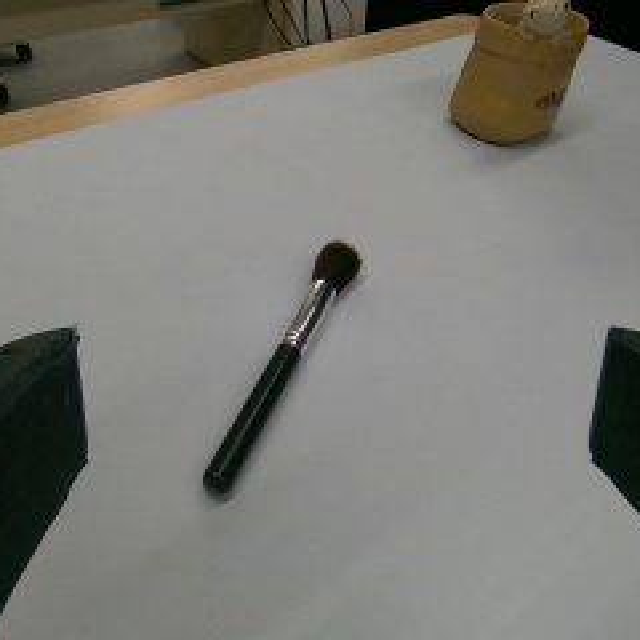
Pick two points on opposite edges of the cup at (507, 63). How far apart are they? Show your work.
Physical size ≈ 7.4 cm
Edge pixels: (470, 50), (568, 86)
Size in pixels = √((568 − 470)² + (86 − 50)²) = 104 px
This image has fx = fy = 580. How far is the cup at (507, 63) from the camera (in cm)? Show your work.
Depth = focal length × physical size / size in pixels = 580 × 7.4 / 104 = 41.3 cm
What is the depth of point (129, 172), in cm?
37.8
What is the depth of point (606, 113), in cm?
47.3
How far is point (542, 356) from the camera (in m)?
0.275
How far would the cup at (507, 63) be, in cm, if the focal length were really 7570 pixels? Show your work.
Depth = focal length × physical size / size in pixels = 7570 × 7.4 / 104 = 538.6 cm
